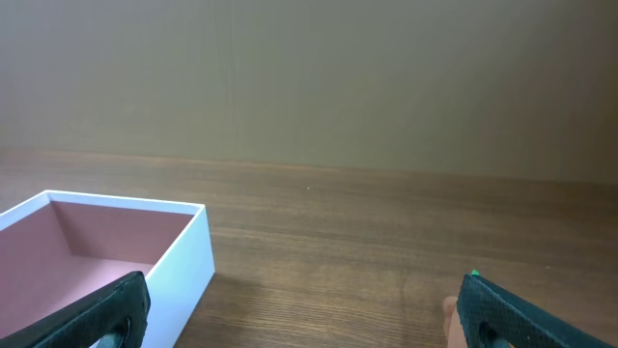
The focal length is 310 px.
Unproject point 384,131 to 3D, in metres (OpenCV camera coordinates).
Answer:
(0.150, -0.078, 0.599)

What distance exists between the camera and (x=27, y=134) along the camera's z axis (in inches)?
27.61

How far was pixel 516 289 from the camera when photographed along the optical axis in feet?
1.153

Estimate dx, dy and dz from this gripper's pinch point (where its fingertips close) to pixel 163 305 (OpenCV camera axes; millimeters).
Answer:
(-118, 76, 164)

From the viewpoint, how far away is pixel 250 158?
656mm

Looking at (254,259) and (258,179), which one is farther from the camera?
(258,179)

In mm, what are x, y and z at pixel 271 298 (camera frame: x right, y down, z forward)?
(-37, 133, 333)

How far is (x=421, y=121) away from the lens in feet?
1.907

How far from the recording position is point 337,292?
0.342m

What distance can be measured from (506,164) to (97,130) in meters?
0.845

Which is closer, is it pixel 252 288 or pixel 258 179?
pixel 252 288

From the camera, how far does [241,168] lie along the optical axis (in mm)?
626

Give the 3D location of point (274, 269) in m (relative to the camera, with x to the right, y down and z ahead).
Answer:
(-0.037, 0.114, 0.373)

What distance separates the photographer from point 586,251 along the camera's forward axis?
0.415 meters

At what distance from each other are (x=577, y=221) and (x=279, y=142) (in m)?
0.516

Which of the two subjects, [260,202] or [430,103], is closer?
[260,202]

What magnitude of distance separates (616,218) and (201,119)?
73.7 centimetres

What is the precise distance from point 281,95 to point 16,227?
423mm

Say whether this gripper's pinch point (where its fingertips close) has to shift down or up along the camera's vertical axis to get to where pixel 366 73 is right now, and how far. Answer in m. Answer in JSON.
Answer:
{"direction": "up", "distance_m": 0.211}

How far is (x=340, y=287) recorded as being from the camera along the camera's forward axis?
0.348 meters

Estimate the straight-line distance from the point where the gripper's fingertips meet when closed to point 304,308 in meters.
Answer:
0.249

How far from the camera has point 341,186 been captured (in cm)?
56.9

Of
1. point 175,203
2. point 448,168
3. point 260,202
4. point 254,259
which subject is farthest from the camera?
point 448,168

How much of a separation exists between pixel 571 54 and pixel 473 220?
1.051ft

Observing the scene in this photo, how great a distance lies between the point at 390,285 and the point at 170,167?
47.6 cm

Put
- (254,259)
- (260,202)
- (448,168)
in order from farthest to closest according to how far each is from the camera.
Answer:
1. (448,168)
2. (260,202)
3. (254,259)

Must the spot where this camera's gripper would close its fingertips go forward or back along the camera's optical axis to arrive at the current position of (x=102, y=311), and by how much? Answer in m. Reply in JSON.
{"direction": "back", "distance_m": 0.021}
